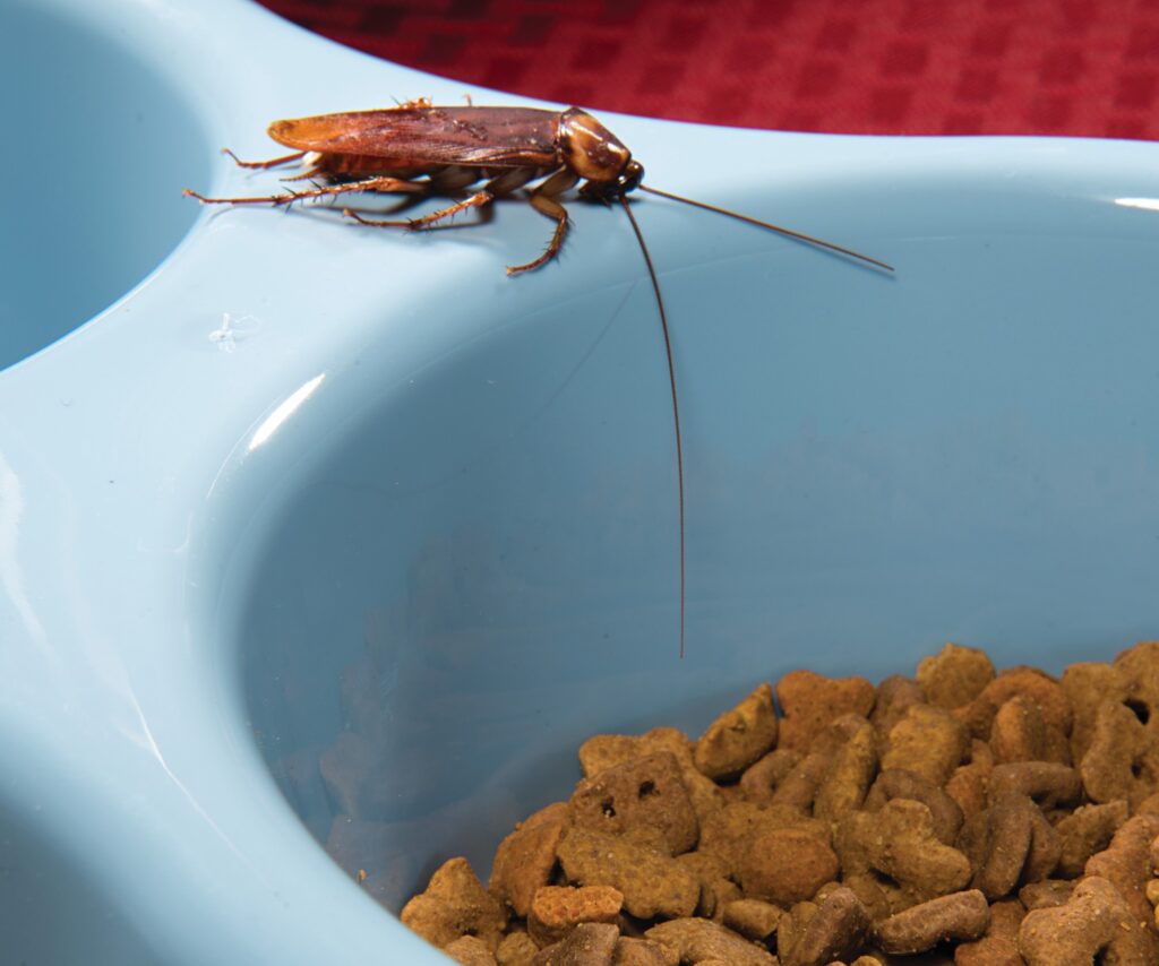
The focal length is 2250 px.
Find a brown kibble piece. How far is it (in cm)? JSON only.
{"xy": [646, 745], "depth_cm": 21.6}
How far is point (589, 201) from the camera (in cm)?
20.7
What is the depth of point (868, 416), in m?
0.214
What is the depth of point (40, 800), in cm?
16.0
